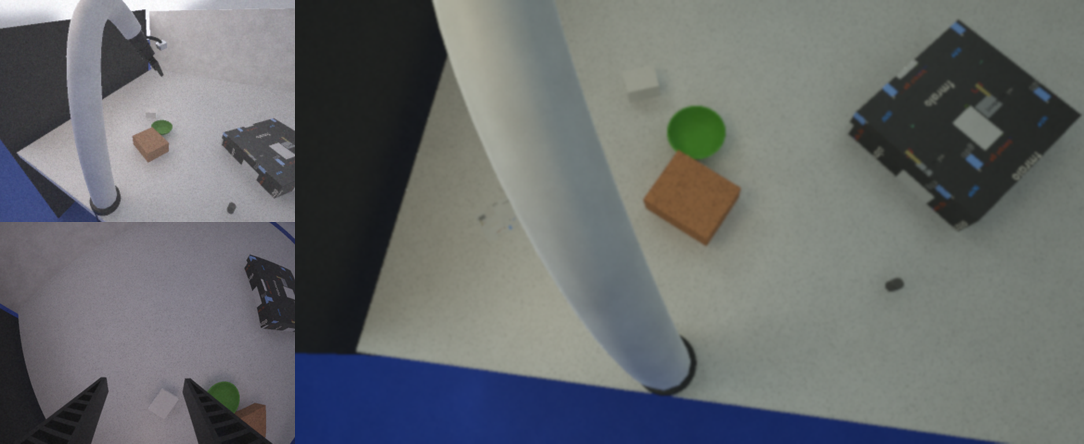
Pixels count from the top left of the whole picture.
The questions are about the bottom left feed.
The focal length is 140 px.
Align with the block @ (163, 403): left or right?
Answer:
right
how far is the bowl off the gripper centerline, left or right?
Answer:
195 mm to the right
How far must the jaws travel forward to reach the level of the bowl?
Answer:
136 mm
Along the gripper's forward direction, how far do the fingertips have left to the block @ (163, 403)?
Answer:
125 mm
